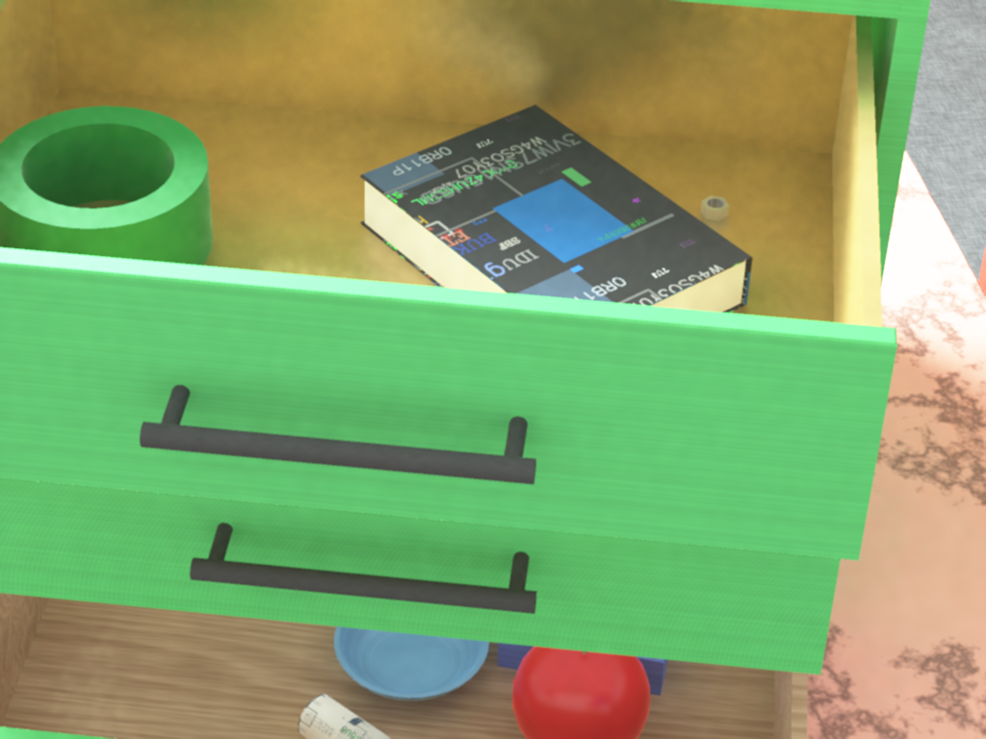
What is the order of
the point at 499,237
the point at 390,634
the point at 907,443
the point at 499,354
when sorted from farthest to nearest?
the point at 907,443, the point at 390,634, the point at 499,237, the point at 499,354

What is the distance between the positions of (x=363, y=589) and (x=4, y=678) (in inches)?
11.55

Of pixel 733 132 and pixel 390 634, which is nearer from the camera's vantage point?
pixel 733 132

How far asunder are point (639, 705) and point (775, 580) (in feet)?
0.56

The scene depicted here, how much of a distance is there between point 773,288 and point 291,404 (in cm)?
29.3

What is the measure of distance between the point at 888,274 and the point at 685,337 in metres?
0.76

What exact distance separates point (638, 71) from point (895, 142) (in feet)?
0.49

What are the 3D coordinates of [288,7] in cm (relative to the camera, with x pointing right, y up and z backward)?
(-11.1, 19.6, -123.7)

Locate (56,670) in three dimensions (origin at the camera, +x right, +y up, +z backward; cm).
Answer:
(-25.3, -17.4, -132.2)

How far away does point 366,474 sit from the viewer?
1.01 metres

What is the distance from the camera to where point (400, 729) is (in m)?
1.29

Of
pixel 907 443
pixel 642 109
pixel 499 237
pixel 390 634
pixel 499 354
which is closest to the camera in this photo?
pixel 499 354

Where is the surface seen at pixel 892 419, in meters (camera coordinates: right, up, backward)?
(0.270, -0.034, -1.546)

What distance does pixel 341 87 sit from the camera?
1266 millimetres

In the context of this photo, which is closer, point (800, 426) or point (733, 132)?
point (800, 426)

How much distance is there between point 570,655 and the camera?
1.25 metres

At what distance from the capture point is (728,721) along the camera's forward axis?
4.286 ft

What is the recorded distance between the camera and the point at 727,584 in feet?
3.66

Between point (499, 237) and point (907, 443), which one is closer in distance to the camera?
point (499, 237)

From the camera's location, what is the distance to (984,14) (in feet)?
11.51

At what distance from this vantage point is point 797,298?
1154 millimetres

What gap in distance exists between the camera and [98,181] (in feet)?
3.92

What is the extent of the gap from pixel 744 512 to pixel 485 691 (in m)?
0.36
